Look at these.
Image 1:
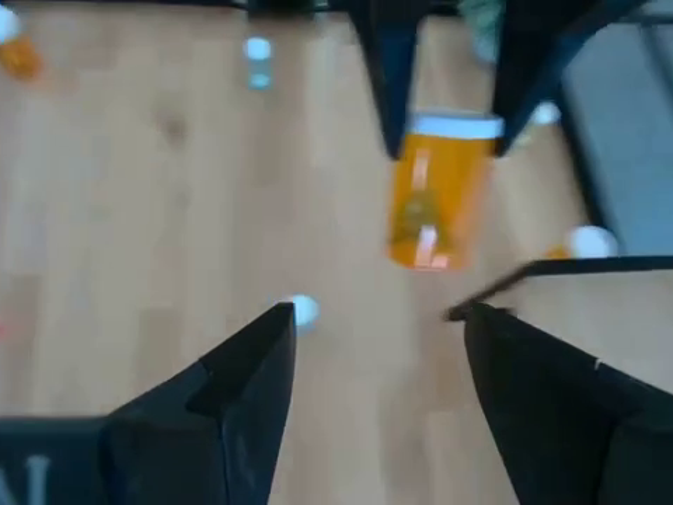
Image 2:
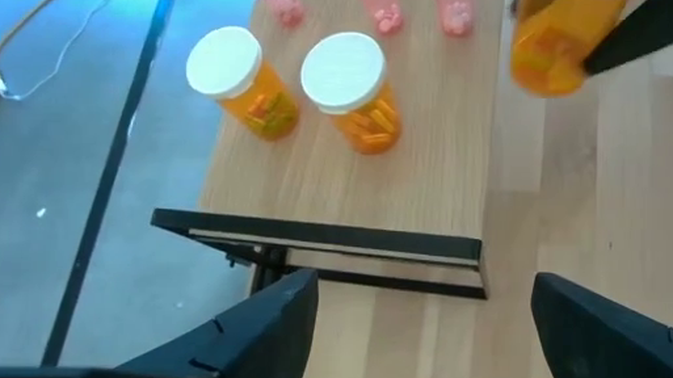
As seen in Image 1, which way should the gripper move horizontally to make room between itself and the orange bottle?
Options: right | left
left
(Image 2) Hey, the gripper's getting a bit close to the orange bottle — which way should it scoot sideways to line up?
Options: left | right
right
